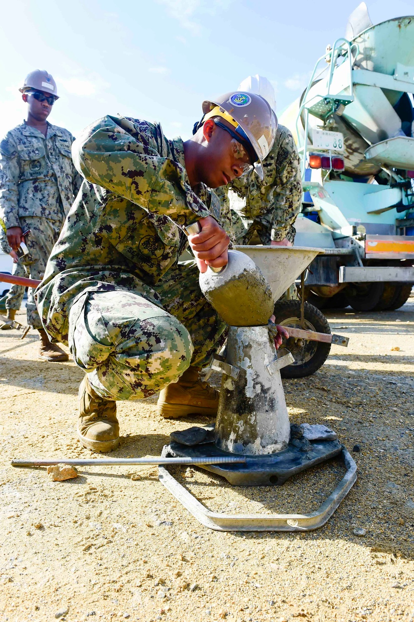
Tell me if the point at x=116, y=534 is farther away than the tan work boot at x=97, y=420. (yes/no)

No.

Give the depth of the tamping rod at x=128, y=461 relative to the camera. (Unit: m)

1.420 m.

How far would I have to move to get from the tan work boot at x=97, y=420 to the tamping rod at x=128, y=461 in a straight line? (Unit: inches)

9.2 in.

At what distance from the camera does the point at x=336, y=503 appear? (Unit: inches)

50.2 in.

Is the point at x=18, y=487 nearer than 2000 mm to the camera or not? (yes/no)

Yes.

